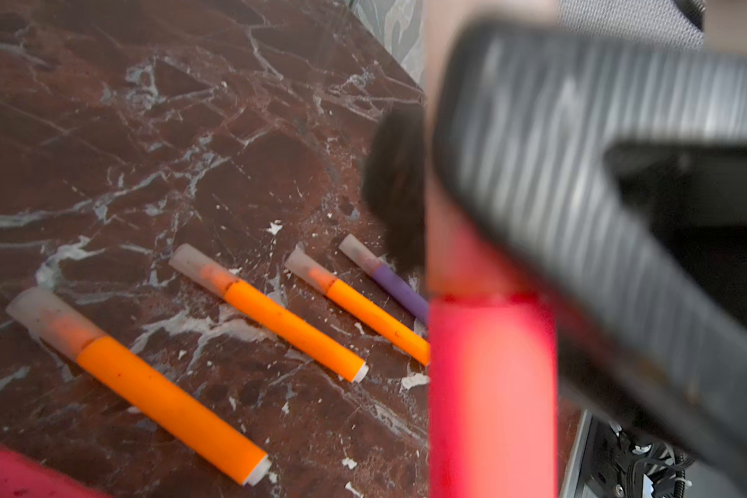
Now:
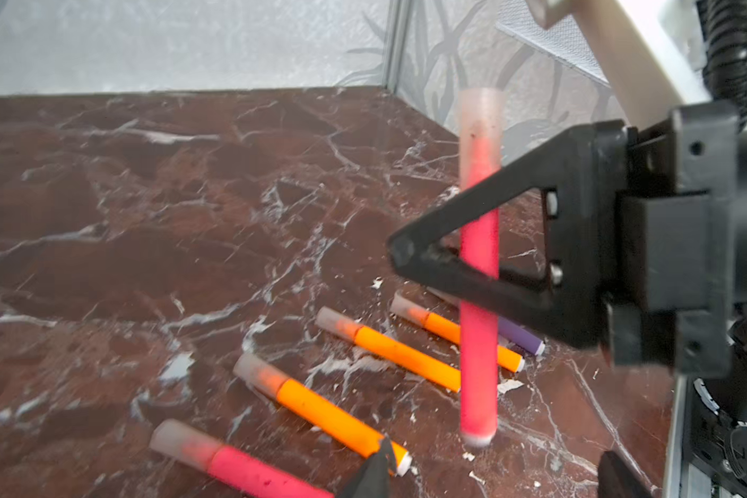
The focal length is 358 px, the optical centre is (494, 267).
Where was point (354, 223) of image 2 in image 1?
[259, 144]
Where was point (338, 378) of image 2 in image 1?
[188, 343]
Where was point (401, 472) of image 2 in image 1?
[253, 480]
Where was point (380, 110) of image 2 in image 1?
[327, 19]
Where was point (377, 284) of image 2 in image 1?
[274, 229]
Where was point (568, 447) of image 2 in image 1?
hidden
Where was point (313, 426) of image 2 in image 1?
[131, 406]
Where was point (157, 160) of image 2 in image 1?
out of view
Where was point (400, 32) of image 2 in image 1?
out of view
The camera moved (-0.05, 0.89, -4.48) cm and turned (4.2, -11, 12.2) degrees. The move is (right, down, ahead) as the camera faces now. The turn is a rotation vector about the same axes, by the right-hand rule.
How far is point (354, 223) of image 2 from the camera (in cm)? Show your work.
Same point in image 1: (259, 144)
Lens distortion: small, but non-square pixels can throw off triangulation
Depth ≈ 40.9 cm
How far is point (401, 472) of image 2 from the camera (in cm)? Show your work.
Same point in image 1: (253, 480)
Lens distortion: small, but non-square pixels can throw off triangulation
Depth ≈ 23.4 cm
